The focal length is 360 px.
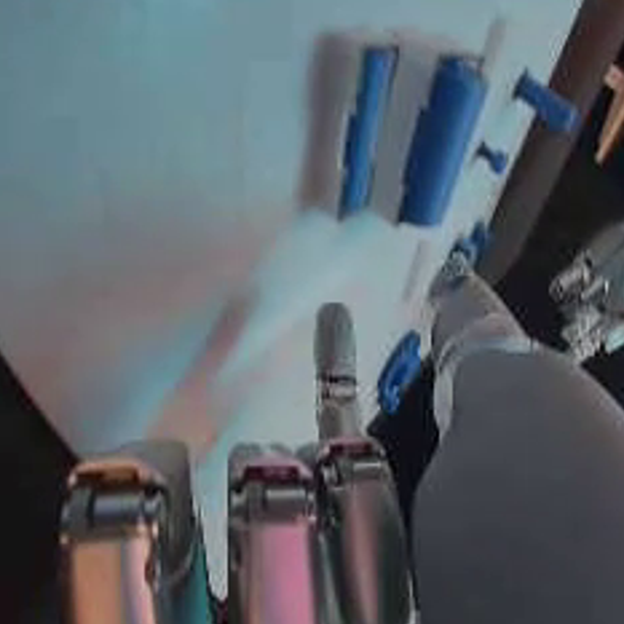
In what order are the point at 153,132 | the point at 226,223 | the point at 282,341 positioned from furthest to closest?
1. the point at 282,341
2. the point at 226,223
3. the point at 153,132

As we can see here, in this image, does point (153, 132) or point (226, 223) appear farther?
point (226, 223)

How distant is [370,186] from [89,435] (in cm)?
12.7

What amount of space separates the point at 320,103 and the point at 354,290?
0.350 ft

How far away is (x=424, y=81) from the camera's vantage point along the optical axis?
0.124 metres

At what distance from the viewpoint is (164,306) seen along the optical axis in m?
0.116

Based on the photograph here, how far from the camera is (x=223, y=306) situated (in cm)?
13.8

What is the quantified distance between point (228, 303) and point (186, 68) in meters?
0.071

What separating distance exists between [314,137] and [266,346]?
79 millimetres

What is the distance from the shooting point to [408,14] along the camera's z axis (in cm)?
12.2

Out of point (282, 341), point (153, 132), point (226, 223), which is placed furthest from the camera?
point (282, 341)

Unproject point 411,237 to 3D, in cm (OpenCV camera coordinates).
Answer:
(6.3, -4.0, 23.1)

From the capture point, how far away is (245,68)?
3.78 inches

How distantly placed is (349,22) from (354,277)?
0.375 feet

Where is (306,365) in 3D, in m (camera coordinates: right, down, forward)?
(-0.003, 0.025, 0.215)

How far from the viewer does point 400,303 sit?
0.283m

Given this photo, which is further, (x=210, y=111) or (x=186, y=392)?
(x=186, y=392)

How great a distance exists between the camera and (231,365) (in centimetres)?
15.8

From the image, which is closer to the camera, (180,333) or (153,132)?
(153,132)

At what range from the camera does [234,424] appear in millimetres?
182

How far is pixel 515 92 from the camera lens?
21.3 cm

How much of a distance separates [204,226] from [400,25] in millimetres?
91

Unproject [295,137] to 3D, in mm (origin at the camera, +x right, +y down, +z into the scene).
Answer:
(-7, -48, 123)
